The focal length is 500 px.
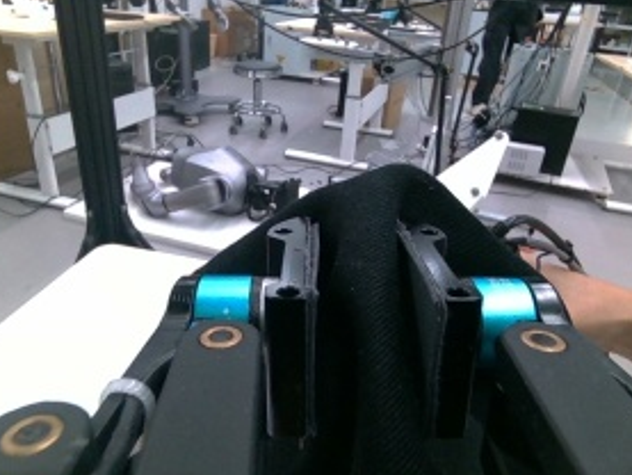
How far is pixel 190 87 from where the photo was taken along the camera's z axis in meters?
3.523

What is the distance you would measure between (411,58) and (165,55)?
92.95 inches

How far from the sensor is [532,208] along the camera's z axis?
269.8 centimetres

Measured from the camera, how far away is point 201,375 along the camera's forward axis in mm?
62

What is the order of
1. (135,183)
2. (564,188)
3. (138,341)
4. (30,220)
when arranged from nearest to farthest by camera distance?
(138,341), (30,220), (135,183), (564,188)

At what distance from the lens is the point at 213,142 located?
10.164 feet

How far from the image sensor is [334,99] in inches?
172.86

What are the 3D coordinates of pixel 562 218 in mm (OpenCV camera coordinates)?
(1294, -102, 2629)

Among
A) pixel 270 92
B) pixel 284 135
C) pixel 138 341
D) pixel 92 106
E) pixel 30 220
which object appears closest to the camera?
pixel 138 341

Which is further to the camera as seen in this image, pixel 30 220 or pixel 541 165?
pixel 541 165

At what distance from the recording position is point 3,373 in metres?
0.451

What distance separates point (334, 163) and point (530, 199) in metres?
1.125

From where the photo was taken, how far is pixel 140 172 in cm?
234.1

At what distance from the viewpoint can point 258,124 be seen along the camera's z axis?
3.496 meters

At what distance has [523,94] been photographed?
10.175ft

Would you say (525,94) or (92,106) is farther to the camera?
(525,94)

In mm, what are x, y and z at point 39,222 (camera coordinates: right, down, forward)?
(-1125, -60, 1979)

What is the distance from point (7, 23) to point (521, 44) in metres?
2.803

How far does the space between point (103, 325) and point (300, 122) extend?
329.0 cm

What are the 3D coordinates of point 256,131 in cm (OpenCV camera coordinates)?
(-40.7, -72.3, 336.8)

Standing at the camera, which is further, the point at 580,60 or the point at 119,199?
the point at 580,60

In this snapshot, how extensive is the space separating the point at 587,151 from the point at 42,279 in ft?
11.637

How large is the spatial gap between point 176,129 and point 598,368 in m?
3.443
